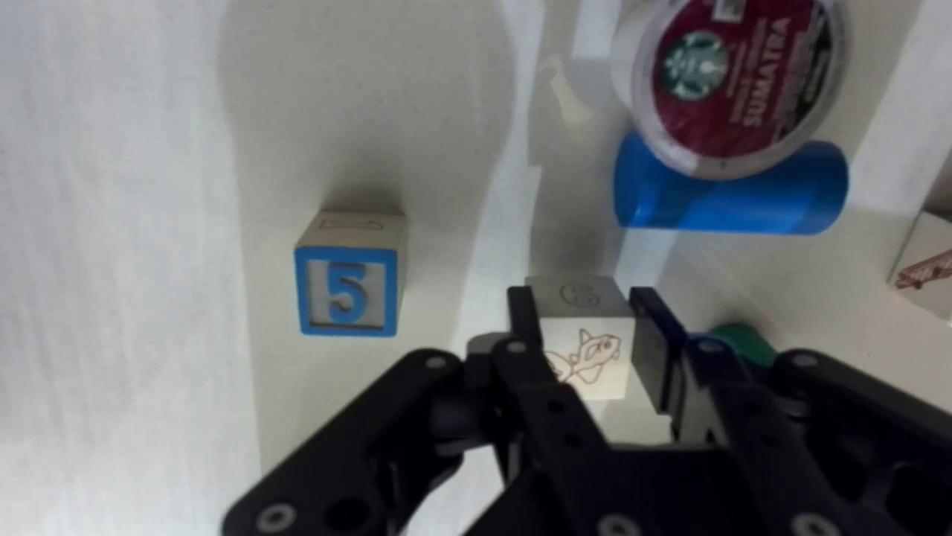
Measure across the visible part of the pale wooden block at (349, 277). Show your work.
Real span ≈ 3.9 cm
Opposite edges: (348, 336), (351, 213)
Span in pixels = √((351 - 348)² + (336 - 213)²) = 123 px
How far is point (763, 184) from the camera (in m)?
0.149
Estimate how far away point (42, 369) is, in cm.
20.0
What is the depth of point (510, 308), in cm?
15.2
